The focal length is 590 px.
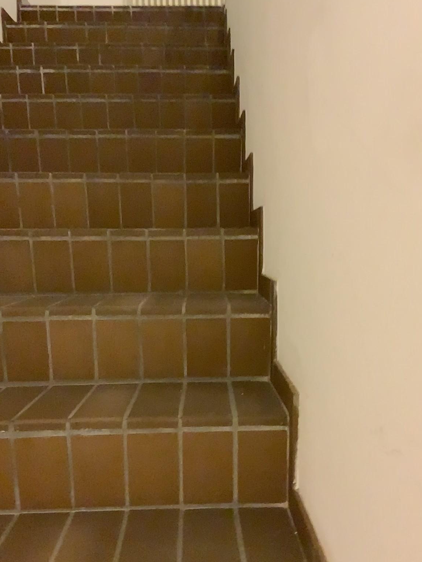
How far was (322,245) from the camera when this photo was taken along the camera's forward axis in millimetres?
893

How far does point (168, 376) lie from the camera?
4.56 feet

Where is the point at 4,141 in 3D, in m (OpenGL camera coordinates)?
(-0.76, 0.51, -2.21)

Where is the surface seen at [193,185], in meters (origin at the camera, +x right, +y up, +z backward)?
(-0.06, 0.32, -2.00)

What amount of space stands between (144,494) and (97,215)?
1.00 meters

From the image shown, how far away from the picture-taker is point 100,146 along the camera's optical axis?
219 centimetres

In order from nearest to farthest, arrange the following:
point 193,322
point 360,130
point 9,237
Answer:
point 360,130, point 193,322, point 9,237

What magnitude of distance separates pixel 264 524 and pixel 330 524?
10.2 inches

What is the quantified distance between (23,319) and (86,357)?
0.56 feet

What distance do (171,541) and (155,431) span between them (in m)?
0.20

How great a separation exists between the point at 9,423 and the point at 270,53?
1.06m

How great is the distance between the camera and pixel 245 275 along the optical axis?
1.66 m

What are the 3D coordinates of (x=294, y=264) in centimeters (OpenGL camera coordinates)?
(16, 3, -112)

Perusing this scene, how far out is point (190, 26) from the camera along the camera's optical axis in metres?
3.32

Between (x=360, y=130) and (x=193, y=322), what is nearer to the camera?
(x=360, y=130)

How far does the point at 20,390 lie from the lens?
1320mm

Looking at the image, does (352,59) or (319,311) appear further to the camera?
(319,311)

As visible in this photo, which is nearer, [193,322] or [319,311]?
[319,311]

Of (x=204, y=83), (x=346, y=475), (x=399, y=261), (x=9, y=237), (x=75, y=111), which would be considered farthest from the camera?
(x=204, y=83)

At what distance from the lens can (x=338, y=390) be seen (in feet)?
2.58

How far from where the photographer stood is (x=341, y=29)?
2.53ft

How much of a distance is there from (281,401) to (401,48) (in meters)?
0.77

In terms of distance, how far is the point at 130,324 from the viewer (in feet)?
4.52
